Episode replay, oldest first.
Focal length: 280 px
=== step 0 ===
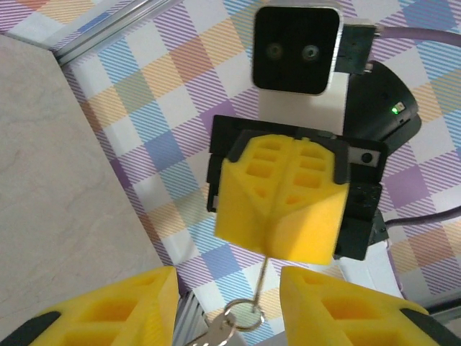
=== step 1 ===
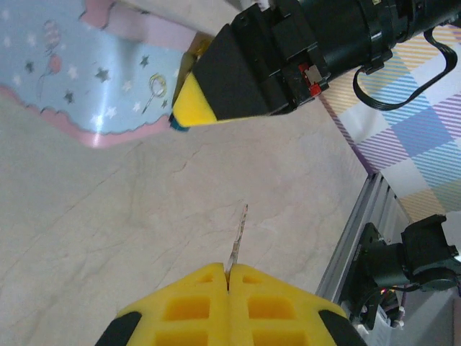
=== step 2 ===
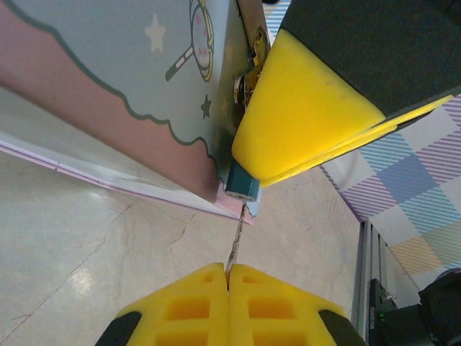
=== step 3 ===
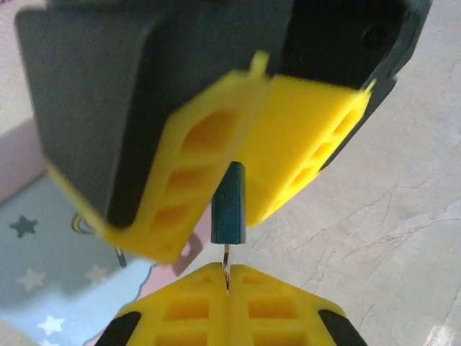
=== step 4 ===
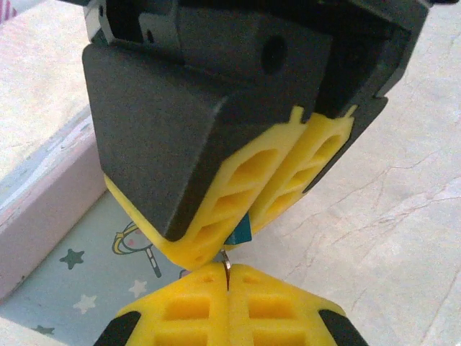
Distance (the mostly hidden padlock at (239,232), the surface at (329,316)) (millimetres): 31
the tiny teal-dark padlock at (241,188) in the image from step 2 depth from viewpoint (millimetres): 90
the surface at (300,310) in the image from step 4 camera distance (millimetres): 64
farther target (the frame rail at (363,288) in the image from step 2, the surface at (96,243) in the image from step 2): frame rail at (363,288) in the image from step 2
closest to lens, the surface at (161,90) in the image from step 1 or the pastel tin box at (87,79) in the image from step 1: pastel tin box at (87,79) in the image from step 1
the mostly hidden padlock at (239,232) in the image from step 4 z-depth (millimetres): 82
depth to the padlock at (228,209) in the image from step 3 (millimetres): 91
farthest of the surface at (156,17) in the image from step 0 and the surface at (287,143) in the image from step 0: surface at (156,17) in the image from step 0
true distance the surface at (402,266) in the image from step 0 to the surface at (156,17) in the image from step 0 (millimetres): 909
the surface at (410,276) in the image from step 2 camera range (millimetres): 680
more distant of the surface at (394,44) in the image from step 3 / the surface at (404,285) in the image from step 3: surface at (404,285) in the image from step 3
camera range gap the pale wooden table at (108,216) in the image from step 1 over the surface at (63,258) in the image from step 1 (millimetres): 33
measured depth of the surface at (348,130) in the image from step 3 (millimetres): 92
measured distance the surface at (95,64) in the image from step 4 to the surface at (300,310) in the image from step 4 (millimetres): 76
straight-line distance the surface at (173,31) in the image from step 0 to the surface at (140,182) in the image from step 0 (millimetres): 410
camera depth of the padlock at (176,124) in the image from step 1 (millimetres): 210
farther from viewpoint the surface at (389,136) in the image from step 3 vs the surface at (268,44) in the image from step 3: surface at (389,136) in the image from step 3
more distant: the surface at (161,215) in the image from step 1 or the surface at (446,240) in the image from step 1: surface at (446,240) in the image from step 1
